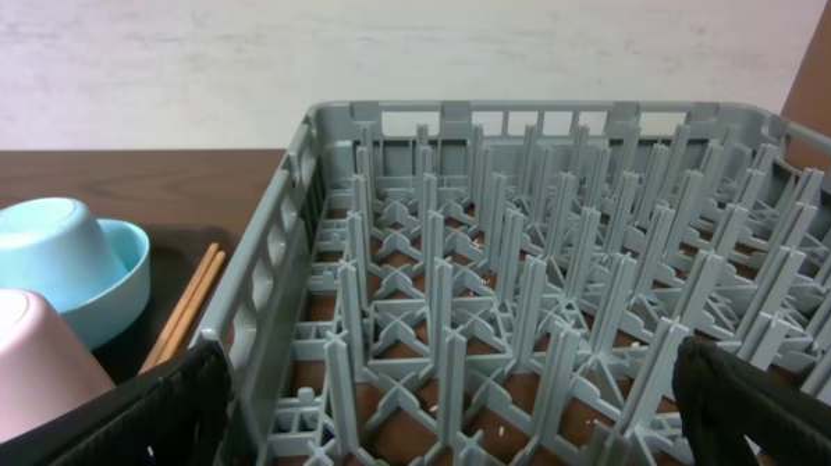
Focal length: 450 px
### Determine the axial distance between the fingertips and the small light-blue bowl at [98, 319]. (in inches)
6.2 inches.

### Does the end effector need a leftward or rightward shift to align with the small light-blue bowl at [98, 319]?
Left.

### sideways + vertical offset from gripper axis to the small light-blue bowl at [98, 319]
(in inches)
Left: 8.7 inches, down: 4.3 inches.

